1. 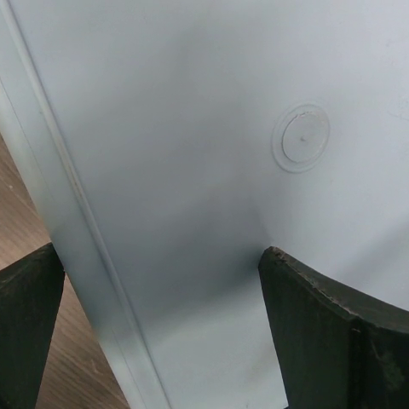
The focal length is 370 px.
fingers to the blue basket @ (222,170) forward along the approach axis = 0.4in
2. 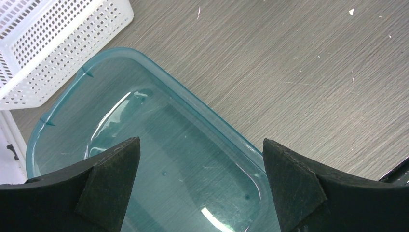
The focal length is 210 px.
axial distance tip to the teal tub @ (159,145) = 4.1in
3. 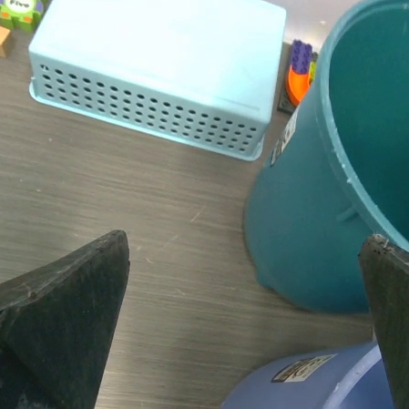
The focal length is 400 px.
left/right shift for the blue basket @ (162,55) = left 3.8in
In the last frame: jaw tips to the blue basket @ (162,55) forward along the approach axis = 12.7in
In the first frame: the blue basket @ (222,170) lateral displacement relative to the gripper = right 0.9in
